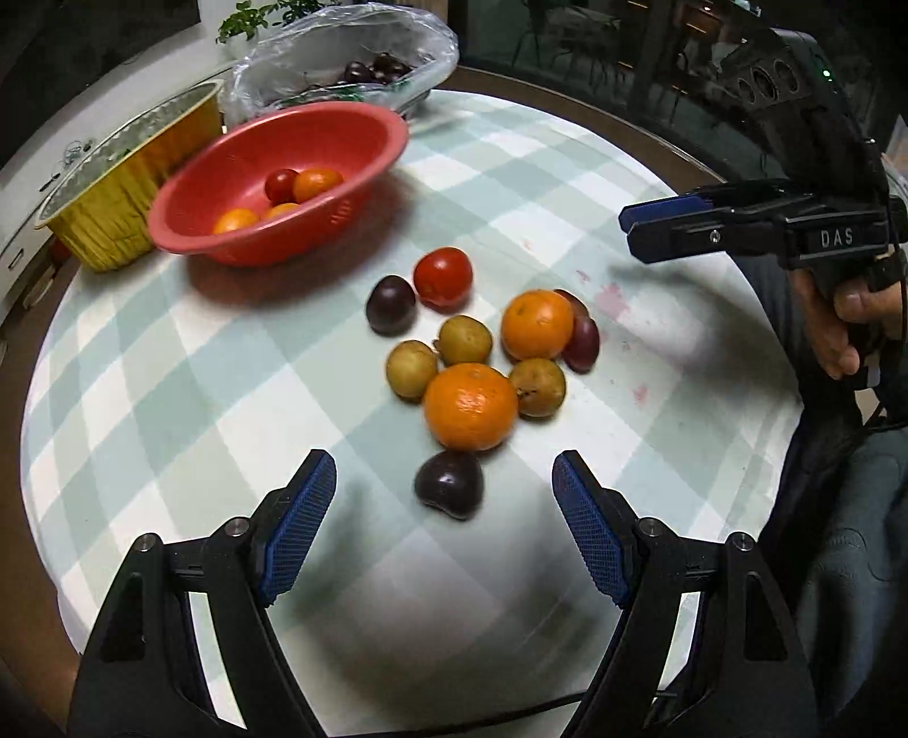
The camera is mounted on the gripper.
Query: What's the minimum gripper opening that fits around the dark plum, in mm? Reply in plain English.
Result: A grasp on the dark plum requires a jaw opening of about 27 millimetres.
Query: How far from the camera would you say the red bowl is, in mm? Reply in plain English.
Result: In camera coordinates, the red bowl has a depth of 236 millimetres.
